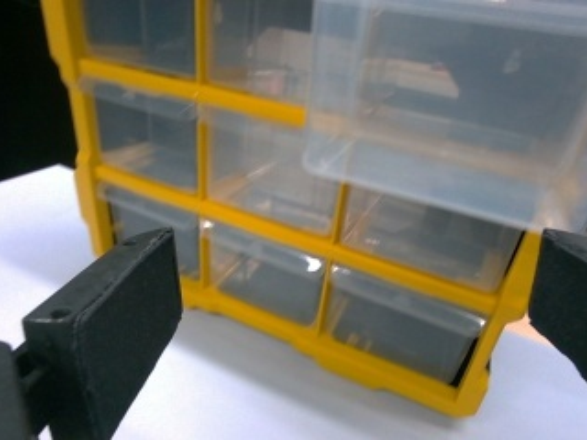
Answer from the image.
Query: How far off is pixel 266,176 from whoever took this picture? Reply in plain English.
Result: The camera is 306 millimetres from pixel 266,176.
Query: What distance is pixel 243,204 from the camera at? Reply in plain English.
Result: Its depth is about 327 millimetres.
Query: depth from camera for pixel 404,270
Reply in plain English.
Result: Maybe 276 millimetres.
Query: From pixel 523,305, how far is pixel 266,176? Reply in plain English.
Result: Around 197 millimetres, point to point.
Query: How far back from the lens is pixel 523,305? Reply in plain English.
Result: 242 millimetres from the camera.
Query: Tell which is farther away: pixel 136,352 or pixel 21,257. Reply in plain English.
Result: Pixel 21,257 is more distant.
